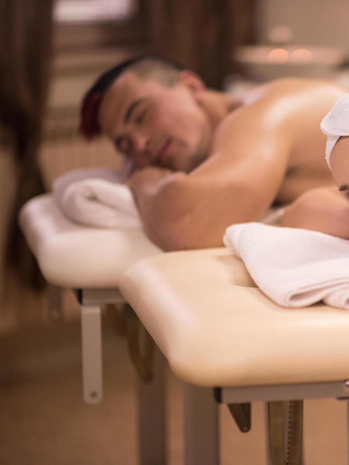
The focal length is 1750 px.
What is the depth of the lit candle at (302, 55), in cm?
484.8
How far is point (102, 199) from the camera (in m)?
2.933
